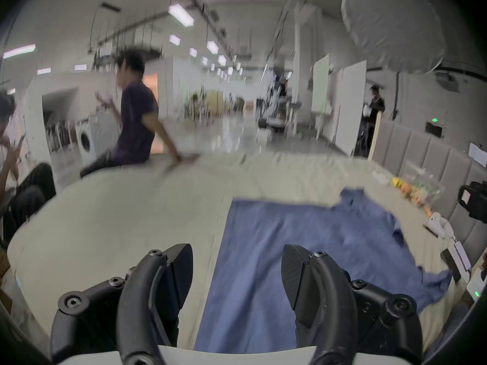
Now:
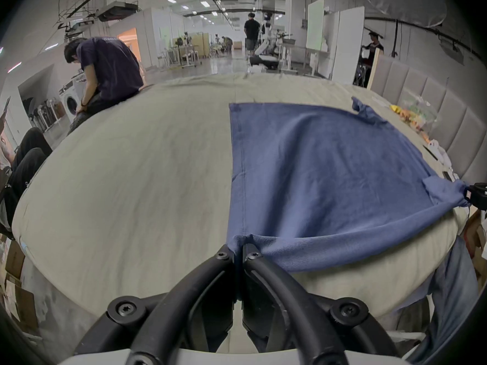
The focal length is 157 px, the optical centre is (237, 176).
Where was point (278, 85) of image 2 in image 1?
[273, 174]
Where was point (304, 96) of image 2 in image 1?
[296, 193]
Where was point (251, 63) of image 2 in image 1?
[260, 126]
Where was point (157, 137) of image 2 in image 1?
[141, 239]
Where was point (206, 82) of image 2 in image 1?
[203, 165]
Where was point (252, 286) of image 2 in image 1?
on the gripper
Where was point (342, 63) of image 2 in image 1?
[345, 125]
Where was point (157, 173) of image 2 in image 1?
hidden
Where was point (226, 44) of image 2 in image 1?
[238, 104]
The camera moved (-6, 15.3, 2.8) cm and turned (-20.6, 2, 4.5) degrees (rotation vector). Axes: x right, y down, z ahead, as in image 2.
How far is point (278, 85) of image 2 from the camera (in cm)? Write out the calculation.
Match in image 1: (273, 174)
Lens distortion: too large to triangulate
Estimated depth ≈ 62.6 cm
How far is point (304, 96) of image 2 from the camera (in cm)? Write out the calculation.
Match in image 1: (296, 193)
Lens distortion: too large to triangulate
Estimated depth ≈ 52.3 cm
